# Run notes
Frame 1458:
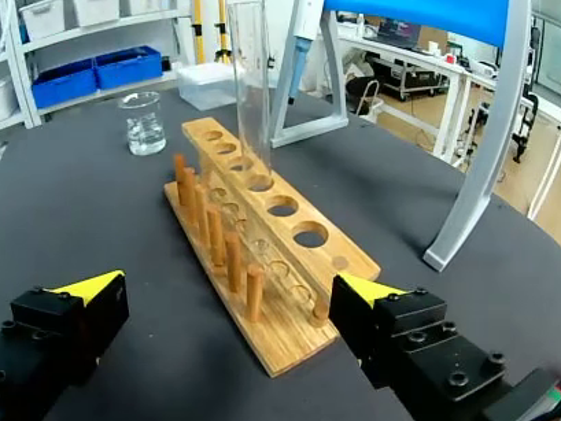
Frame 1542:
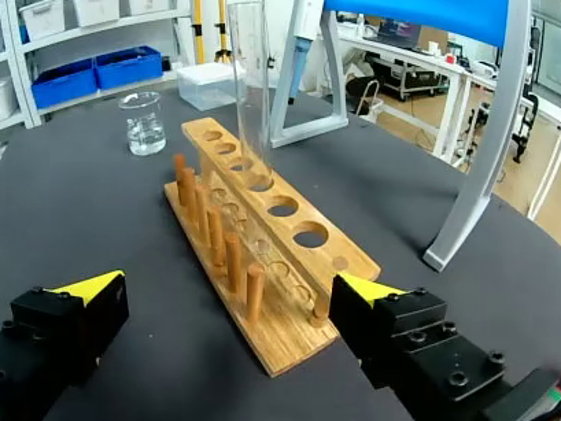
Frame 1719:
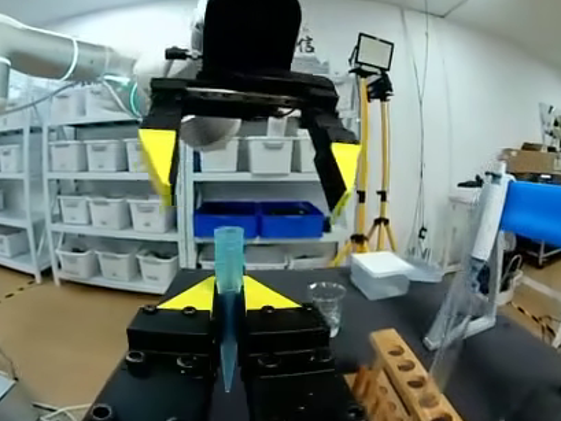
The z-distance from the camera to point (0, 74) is 0.25 m.
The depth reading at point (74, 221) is 1.85 m.
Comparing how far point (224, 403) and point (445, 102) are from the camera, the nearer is point (224, 403).
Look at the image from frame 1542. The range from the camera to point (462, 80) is 1.34 m.
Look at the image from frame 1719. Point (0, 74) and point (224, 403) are 0.59 m apart.
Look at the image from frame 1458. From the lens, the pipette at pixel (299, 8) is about 0.29 m away.
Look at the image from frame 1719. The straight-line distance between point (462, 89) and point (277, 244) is 2.49 m.
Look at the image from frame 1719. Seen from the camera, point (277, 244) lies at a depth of 2.22 m.
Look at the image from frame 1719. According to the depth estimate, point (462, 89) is 2.44 m from the camera.
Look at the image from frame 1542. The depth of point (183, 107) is 0.54 m.
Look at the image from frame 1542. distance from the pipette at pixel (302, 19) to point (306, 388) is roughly 0.37 m
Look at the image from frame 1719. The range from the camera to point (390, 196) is 2.49 m.
